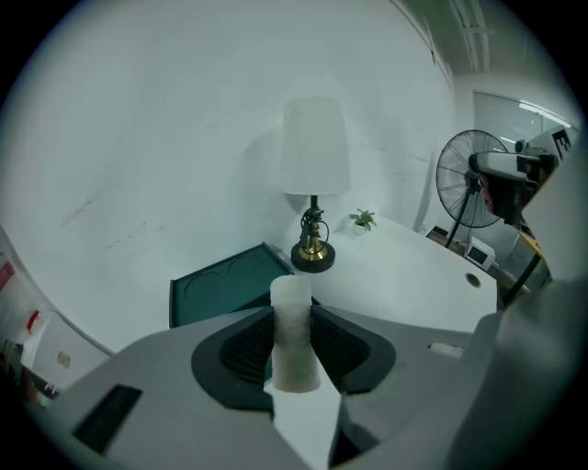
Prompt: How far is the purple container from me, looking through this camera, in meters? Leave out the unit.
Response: not found

Prompt: Need depth of the spot at column 175, row 236 from the camera. In meters, please. Leave out the unit.
Response: 0.286

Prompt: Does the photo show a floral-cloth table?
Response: no

Prompt: Tell me the distance from the viewpoint to the white roll. In meters, please. Leave out the unit.
Response: 0.096

